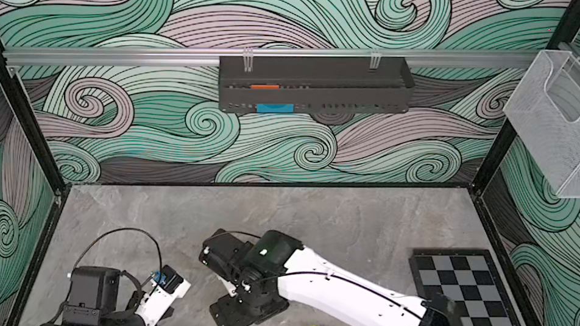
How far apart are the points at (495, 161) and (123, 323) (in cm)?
104.6
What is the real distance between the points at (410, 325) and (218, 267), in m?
0.29
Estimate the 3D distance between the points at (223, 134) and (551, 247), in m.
0.81
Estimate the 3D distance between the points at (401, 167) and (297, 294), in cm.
78.5
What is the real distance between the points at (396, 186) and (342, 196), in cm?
16.7
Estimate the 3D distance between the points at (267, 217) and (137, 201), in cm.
35.7
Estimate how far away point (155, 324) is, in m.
0.66
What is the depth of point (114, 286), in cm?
62.5
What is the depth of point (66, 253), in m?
1.09
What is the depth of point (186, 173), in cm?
124.1
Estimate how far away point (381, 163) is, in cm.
122.6
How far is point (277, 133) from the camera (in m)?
1.15
